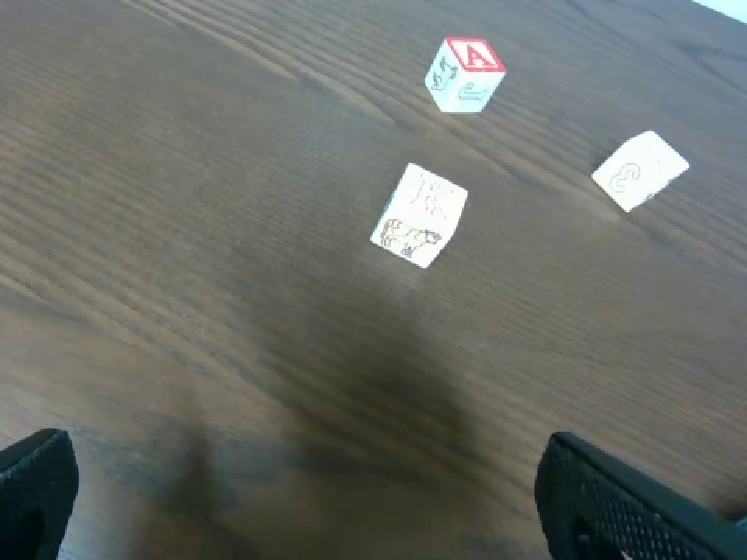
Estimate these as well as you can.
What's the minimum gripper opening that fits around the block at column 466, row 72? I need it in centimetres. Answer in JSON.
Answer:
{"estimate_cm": 3.9}
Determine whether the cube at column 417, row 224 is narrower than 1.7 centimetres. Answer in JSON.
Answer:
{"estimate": false}
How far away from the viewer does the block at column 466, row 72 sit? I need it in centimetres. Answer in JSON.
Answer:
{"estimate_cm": 28.0}
